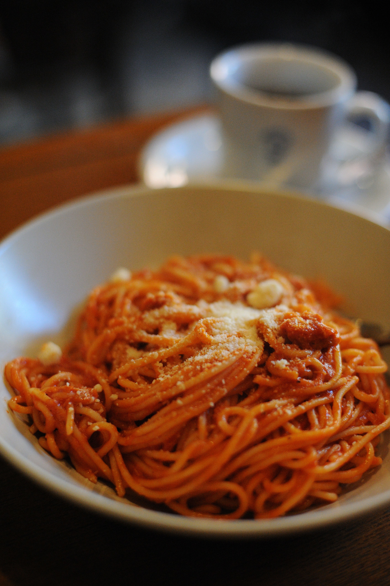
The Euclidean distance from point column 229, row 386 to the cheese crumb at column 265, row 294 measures 2.0 inches.
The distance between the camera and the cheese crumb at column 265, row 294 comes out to 11.9 inches.
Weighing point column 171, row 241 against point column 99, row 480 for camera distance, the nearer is point column 99, row 480.
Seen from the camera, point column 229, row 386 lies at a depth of 10.7 inches.
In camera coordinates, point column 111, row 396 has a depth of 11.1 inches.
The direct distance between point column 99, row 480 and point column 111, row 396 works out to 1.3 inches.
